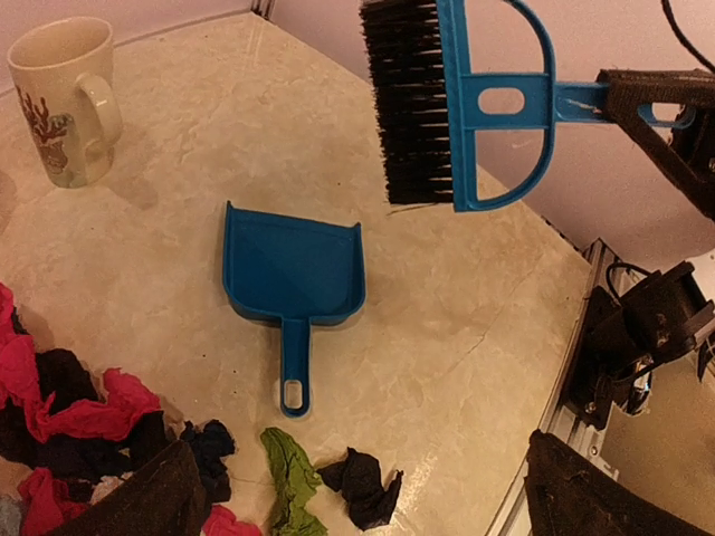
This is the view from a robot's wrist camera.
Would an arrow drawn from the gripper pointing away from the blue dustpan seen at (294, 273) aim to the left or right? Answer in JSON. -> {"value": "right"}
If the blue dustpan were moved to the opposite side of the gripper, would it then be to the right of the gripper from the camera's view? Answer in JSON. -> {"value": "yes"}
